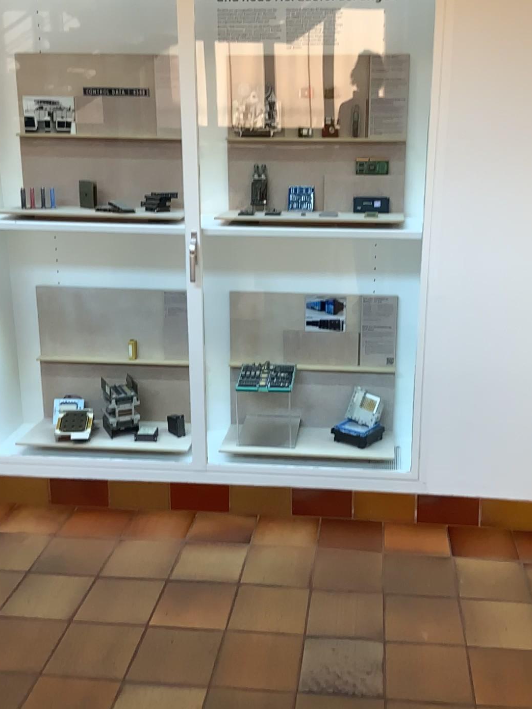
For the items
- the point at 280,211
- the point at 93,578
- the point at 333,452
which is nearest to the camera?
the point at 93,578

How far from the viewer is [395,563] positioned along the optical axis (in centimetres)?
294

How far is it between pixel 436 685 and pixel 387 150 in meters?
1.90

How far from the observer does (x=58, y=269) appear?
3.50m

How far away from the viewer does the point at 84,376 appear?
3608 millimetres

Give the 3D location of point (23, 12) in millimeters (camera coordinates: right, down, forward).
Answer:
(-954, -1348, 3195)

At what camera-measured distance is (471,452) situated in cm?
311

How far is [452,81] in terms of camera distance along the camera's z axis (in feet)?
8.87

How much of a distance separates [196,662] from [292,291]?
153 cm

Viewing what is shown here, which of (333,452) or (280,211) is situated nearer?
(280,211)

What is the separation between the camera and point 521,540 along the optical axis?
3062mm

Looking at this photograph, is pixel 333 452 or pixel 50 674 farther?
pixel 333 452

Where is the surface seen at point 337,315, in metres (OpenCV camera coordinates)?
(0.30, -0.17, 3.39)

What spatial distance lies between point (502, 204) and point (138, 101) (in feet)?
4.84

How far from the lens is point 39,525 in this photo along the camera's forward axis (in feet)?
10.5

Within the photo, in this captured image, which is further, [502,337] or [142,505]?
[142,505]

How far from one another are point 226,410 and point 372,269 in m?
0.86

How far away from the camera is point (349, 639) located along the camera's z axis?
2.54 m

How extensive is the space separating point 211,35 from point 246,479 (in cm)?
175

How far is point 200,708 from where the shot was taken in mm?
2269

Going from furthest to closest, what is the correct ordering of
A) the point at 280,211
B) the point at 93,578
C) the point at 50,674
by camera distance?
the point at 280,211, the point at 93,578, the point at 50,674

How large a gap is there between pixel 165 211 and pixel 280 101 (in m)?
0.63

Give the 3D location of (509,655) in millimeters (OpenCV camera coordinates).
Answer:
(731, 900, 2454)
